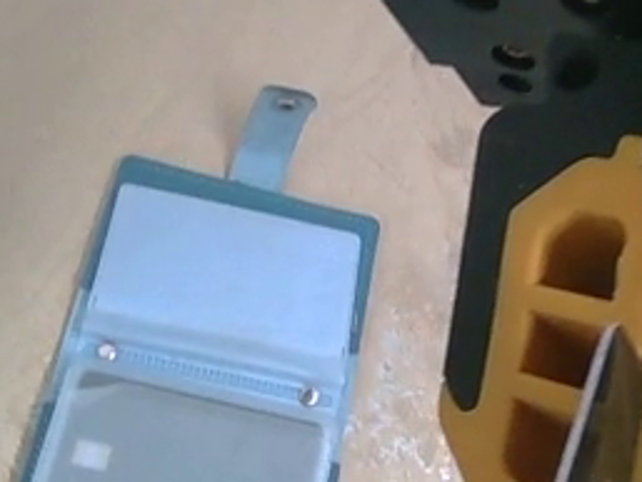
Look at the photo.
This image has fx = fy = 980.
<question>From the camera, how far is the surface at <228, 360>, in centimetres?</question>
<answer>36.0 centimetres</answer>
<question>From the camera, how far is the surface at <610, 58>, in centimetres?</question>
<answer>11.5 centimetres</answer>
<question>From the camera, how far is the surface at <493, 270>, in centimetres?</question>
<answer>11.9 centimetres</answer>
<question>From the camera, how far is the surface at <198, 158>, in centimetres?</question>
<answer>40.1 centimetres</answer>
<question>From the camera, how far is the surface at <478, 273>, in centimetres?</question>
<answer>12.1 centimetres</answer>
<question>From the camera, how far is the surface at <171, 63>, in centimetres?</question>
<answer>41.6 centimetres</answer>
